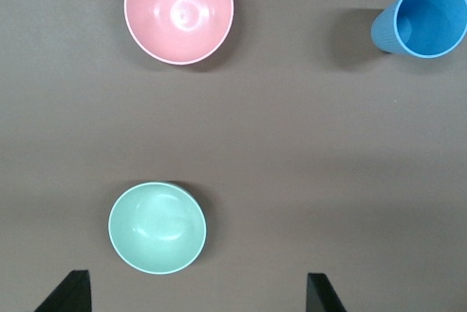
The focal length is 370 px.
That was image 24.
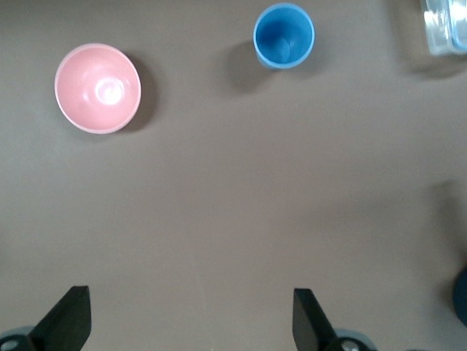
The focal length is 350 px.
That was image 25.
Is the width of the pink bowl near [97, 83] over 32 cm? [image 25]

No.

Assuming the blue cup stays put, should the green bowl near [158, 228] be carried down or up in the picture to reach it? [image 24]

Up.

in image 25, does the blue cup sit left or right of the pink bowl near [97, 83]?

Right.

